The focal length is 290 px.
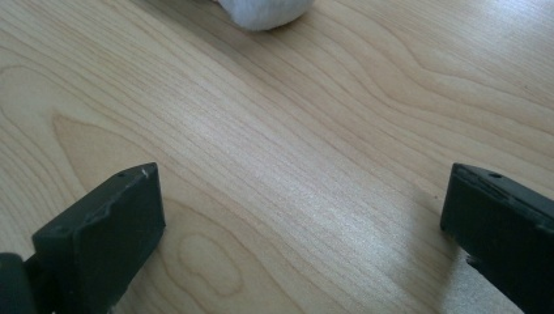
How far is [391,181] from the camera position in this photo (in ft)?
0.342

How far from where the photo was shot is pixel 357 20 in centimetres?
14.2

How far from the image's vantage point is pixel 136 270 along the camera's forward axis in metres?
0.071

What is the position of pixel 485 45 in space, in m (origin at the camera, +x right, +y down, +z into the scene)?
(0.100, -0.053, 0.134)

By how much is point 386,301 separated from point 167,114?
0.345 feet

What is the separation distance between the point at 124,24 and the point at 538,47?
0.201 meters

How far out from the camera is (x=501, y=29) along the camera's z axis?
139 millimetres

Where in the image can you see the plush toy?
(265, 12)

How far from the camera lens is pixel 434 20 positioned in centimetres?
14.2

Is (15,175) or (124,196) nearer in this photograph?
(124,196)

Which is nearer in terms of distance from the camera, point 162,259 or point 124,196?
point 124,196

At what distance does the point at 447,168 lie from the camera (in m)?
0.106

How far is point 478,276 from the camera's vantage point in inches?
3.54

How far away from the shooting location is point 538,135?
0.369ft

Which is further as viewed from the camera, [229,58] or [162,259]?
[229,58]

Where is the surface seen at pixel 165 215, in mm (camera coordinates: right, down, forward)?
(-39, 21, 100)

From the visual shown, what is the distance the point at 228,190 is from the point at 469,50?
12.9 centimetres

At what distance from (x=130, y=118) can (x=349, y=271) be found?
10.3 cm
